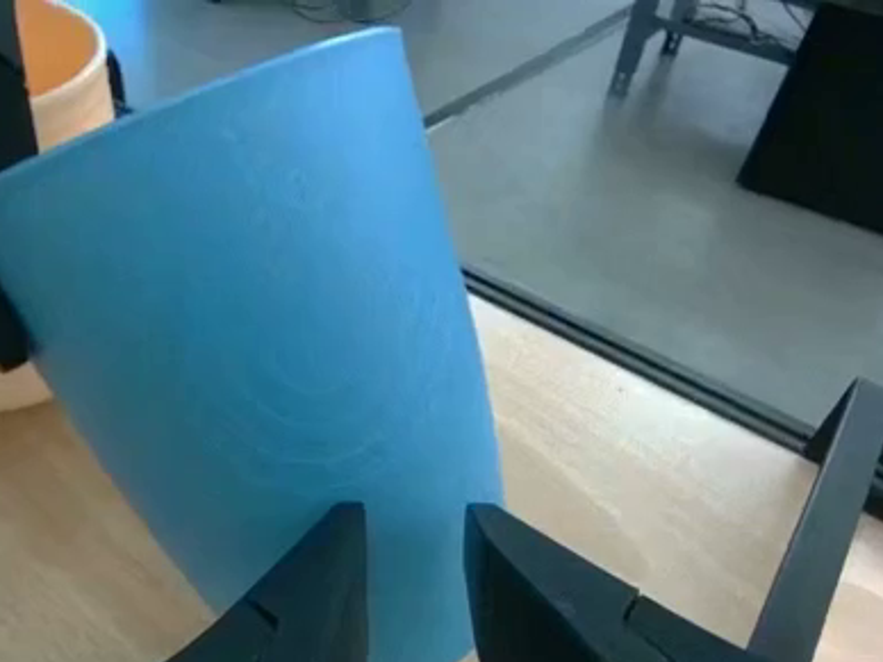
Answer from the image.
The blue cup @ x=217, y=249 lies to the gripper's left.
